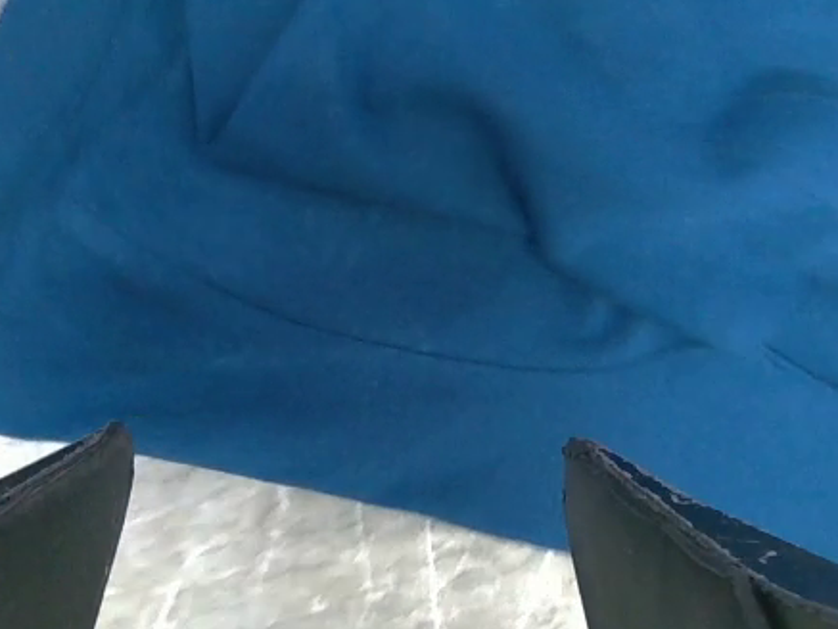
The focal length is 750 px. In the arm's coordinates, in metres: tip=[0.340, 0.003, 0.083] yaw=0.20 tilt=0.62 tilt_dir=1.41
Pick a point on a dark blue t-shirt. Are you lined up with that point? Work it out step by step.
Dark blue t-shirt: at (534, 183)
Spot straight below the gripper: (293, 344)
Offset right in the image ≈ 0.072 m
Offset up in the image ≈ 0.046 m
Image right, in the arm's axes = (cos(yaw), sin(yaw)) = (cos(0.20), sin(0.20)) = (0.980, 0.199)
Image up, in the arm's axes = (-sin(yaw), cos(yaw)) = (-0.199, 0.980)
Move = offset right · image right + offset up · image up = 0.072 · (0.980, 0.199) + 0.046 · (-0.199, 0.980) = (0.061, 0.059) m
Goal = tip + move = (0.340, 0.003) + (0.061, 0.059) = (0.401, 0.062) m
Length of the move = √(0.061² + 0.059²) = 0.085 m
Lined up (within 0.02 m)? 0.085 ≥ 0.02, so no
